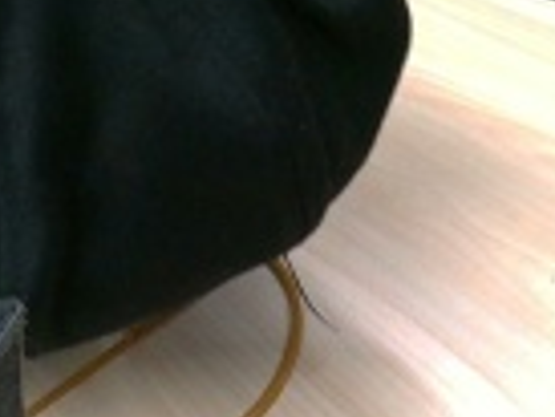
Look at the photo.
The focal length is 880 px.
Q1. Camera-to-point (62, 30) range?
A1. 22.0 cm

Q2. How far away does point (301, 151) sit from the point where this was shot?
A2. 24.6 cm

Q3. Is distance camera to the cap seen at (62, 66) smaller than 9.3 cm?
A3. no

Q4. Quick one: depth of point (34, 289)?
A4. 23.1 cm

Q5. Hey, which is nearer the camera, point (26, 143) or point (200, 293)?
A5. point (26, 143)

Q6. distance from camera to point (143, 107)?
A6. 22.8 cm

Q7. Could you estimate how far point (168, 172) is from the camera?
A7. 23.3 cm

